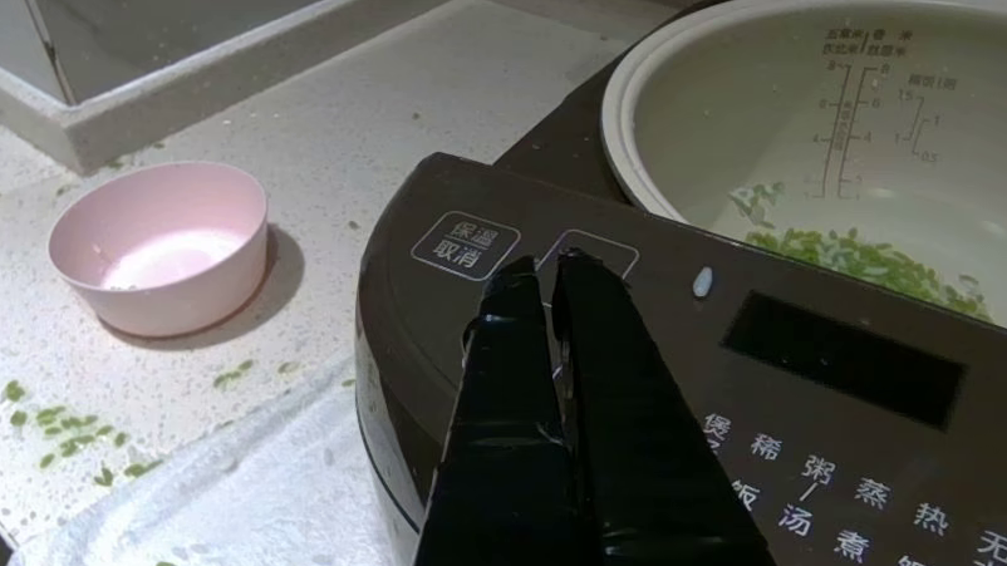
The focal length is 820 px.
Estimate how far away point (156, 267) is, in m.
0.486
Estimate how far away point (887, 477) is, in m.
0.133
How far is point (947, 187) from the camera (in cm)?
38.3
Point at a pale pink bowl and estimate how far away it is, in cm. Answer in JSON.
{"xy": [160, 240], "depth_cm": 50.3}
